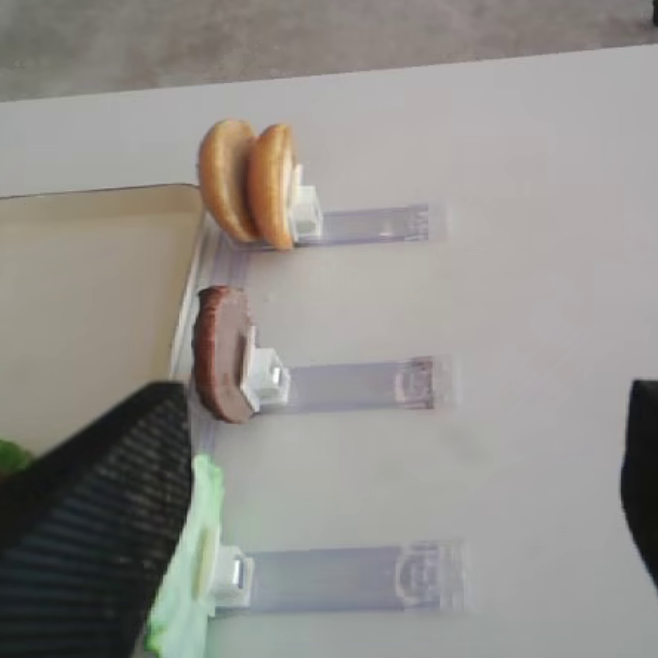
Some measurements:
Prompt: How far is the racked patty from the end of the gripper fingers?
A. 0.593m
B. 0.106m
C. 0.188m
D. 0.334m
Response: D

